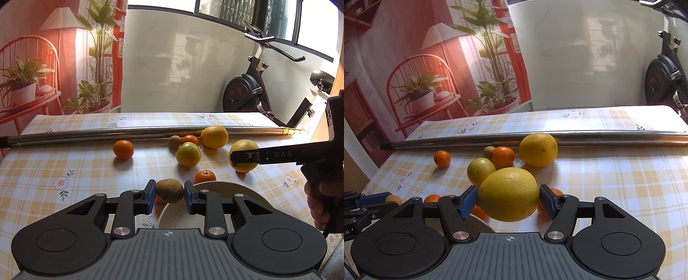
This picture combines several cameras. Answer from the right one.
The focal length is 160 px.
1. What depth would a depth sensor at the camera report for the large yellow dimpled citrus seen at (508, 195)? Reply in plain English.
Roughly 123 millimetres from the viewpoint.
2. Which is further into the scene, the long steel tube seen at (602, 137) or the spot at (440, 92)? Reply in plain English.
I'd go with the spot at (440, 92).
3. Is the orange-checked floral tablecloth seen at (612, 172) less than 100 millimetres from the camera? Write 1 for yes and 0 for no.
0
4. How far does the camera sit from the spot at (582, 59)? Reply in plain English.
I'd estimate 1015 millimetres.
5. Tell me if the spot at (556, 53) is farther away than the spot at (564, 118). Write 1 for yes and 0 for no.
1
